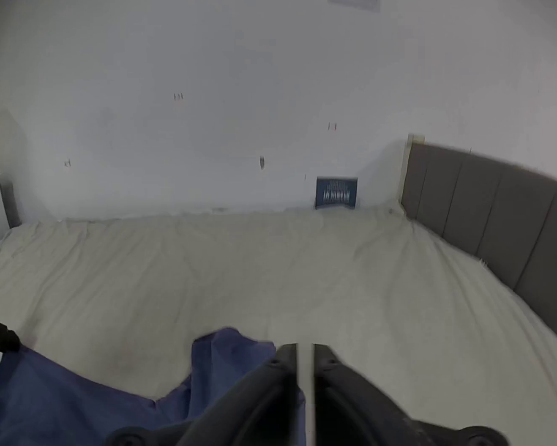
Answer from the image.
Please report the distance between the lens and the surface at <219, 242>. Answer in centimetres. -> 65.7
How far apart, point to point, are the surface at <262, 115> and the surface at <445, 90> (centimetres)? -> 83.2
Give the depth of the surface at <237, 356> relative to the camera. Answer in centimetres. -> 29.3
